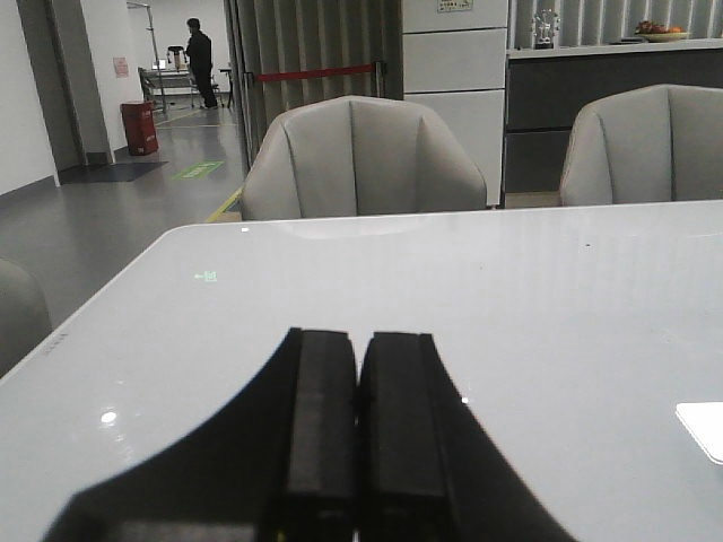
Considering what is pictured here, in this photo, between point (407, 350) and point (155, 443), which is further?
point (155, 443)

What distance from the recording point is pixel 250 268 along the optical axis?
73.3 centimetres

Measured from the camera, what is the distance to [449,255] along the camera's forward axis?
0.736 m

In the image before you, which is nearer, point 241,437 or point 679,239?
point 241,437

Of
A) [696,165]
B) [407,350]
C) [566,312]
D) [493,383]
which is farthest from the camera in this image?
[696,165]

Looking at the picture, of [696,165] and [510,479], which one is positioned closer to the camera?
[510,479]

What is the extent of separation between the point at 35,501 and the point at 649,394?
1.442 feet

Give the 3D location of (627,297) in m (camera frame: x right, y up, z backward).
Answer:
(0.279, -0.054, -0.587)

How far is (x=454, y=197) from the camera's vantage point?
1108mm

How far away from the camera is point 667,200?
1080mm

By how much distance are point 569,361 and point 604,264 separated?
0.242m

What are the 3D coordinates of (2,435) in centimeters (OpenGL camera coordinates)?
(-27.7, -14.6, -42.9)

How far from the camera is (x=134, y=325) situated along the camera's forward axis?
1.934 ft

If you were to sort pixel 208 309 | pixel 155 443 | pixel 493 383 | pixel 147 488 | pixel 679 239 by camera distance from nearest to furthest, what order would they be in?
pixel 147 488, pixel 155 443, pixel 493 383, pixel 208 309, pixel 679 239

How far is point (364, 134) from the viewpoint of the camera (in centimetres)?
119.4

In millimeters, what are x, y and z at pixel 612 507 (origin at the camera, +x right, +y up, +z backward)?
(147, -154, -329)

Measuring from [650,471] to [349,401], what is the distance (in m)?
0.338

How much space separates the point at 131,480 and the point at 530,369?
44.4 cm

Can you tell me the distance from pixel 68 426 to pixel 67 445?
0.026 m

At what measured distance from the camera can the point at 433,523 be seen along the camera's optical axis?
0.235ft

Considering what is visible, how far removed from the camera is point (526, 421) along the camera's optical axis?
1.336ft

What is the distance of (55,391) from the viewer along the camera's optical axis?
0.483 m

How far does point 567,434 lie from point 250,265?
0.470 m
